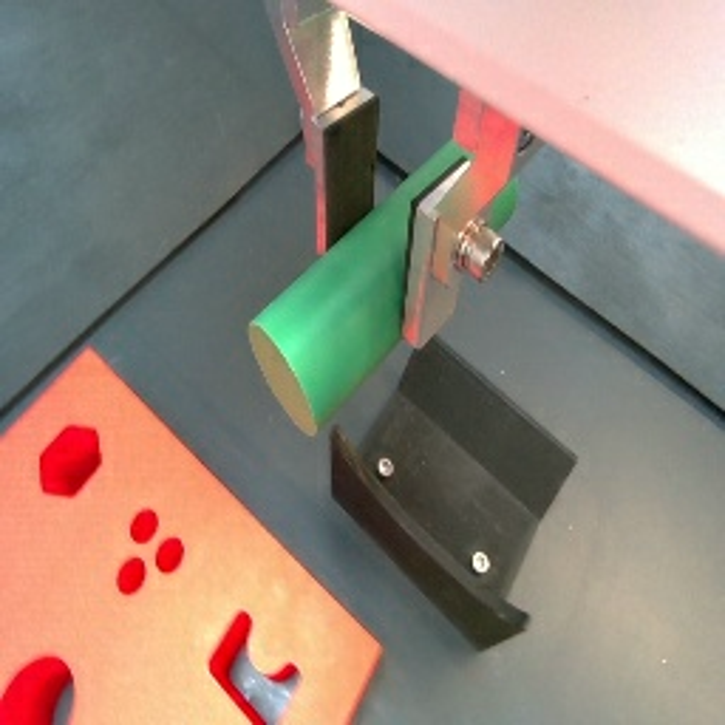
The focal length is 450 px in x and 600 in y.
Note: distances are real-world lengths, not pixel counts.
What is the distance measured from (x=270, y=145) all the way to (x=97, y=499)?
28.3 cm

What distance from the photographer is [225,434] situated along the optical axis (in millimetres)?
319

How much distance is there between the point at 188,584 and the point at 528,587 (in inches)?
8.17

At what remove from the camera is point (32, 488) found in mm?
248

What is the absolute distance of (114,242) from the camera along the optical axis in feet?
1.14

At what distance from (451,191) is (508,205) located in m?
0.07

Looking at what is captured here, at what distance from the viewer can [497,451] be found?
0.30 metres

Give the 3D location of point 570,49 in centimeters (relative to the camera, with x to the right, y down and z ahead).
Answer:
(3.1, -3.4, 6.4)

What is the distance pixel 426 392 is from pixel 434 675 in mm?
137

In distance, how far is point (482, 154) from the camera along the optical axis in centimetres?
11.0

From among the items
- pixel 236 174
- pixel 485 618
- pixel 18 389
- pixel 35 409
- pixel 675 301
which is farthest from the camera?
pixel 236 174

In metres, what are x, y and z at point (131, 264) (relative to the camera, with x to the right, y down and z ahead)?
(-0.180, -0.061, 0.356)

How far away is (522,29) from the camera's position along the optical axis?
6.7cm

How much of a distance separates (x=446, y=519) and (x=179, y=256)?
0.27 meters

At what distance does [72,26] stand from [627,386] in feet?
1.53

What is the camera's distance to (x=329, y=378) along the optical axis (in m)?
0.14

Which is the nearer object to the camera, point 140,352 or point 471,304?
point 140,352

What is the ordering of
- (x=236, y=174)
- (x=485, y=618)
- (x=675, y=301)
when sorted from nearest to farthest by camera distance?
1. (x=485, y=618)
2. (x=675, y=301)
3. (x=236, y=174)

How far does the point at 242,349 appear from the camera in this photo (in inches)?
13.66

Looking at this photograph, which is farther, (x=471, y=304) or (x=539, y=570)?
(x=471, y=304)

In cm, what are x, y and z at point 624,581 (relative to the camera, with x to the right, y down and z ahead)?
(17.7, 10.6, 28.7)

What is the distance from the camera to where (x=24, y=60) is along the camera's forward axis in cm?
30.6

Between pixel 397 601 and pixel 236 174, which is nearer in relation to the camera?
pixel 397 601
